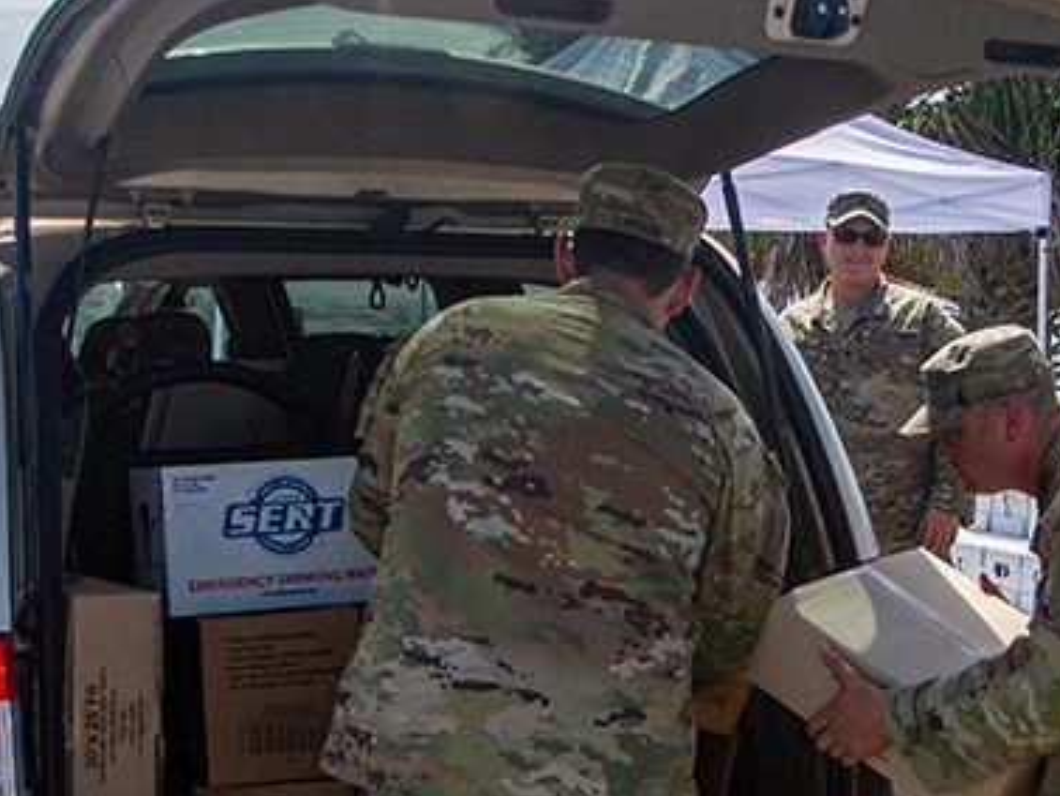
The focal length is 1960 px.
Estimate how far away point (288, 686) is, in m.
3.24
